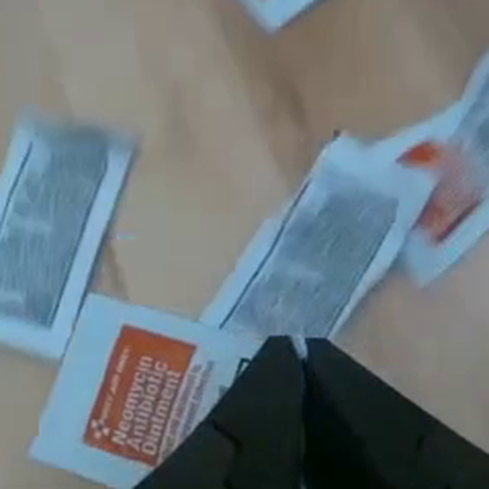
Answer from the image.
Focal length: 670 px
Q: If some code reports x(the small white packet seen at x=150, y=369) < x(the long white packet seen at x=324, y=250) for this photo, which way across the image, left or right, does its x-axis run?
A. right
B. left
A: A.
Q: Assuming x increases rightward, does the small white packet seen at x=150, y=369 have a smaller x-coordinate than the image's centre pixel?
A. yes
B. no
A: A.
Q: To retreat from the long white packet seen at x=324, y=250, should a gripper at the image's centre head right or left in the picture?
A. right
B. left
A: B.
